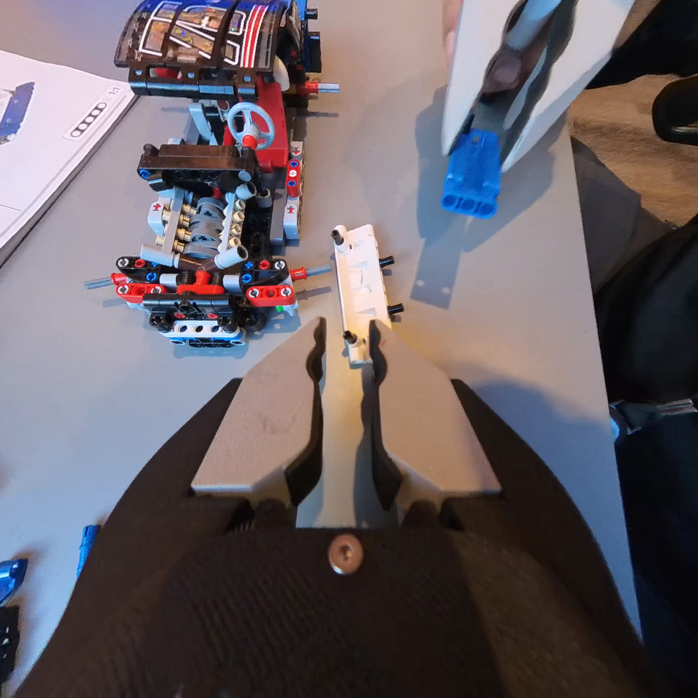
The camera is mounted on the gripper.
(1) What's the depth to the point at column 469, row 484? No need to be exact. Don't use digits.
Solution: six centimetres
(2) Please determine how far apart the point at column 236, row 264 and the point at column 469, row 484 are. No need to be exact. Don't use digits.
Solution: fourteen centimetres
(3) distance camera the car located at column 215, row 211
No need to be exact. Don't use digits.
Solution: sixteen centimetres
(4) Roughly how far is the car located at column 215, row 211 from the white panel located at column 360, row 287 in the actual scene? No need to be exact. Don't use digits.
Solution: nine centimetres
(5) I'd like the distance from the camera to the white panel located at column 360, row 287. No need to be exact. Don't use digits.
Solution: seventeen centimetres
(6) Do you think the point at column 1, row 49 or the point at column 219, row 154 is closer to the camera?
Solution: the point at column 219, row 154
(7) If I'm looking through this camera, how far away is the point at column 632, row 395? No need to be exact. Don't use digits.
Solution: eighteen centimetres
